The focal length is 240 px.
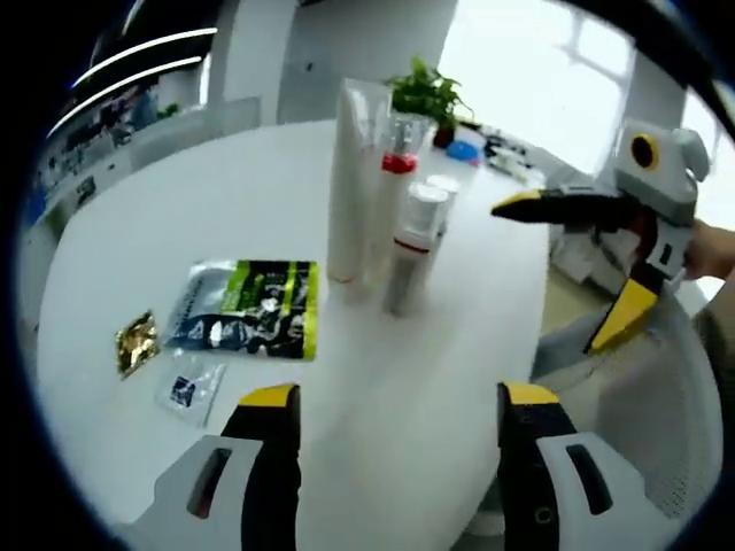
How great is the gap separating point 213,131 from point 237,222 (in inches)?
45.77

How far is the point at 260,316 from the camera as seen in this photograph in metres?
0.195

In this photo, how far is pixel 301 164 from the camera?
479mm

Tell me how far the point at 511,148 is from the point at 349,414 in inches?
59.07

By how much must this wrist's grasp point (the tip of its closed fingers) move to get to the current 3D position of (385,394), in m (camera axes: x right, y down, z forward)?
(-0.002, 0.035, 0.049)

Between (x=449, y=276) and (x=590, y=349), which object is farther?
(x=449, y=276)

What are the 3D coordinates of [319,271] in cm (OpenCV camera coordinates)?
(-7.5, -1.2, 25.2)

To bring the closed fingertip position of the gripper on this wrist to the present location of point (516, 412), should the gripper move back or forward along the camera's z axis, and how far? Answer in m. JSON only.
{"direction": "back", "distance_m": 0.051}

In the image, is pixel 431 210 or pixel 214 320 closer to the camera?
pixel 431 210

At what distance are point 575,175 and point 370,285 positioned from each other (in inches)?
88.39

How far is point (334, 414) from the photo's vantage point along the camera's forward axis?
15.4 cm

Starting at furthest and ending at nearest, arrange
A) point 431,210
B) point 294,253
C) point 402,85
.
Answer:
point 402,85, point 294,253, point 431,210

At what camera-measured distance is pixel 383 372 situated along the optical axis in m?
0.187

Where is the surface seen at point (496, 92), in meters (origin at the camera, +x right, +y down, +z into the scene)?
(0.920, -1.651, 1.483)

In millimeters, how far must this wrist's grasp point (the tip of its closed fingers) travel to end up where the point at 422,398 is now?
71

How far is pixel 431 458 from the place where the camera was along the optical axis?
0.140 m

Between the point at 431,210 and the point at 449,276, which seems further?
the point at 449,276

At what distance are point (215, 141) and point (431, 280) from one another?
96.1 cm

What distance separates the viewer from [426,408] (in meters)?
0.170

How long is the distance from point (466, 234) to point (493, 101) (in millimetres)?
2056

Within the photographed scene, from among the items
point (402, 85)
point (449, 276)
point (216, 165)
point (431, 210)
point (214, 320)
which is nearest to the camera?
point (431, 210)

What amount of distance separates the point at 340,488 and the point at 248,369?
0.114m

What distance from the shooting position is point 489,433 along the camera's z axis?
0.159 metres

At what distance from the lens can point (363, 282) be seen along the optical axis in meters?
0.226

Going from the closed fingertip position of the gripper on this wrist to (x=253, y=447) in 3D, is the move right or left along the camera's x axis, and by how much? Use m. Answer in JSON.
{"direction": "left", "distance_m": 0.043}

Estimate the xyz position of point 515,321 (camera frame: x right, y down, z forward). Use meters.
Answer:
(0.144, 0.046, 0.255)

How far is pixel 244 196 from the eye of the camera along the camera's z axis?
34.3cm
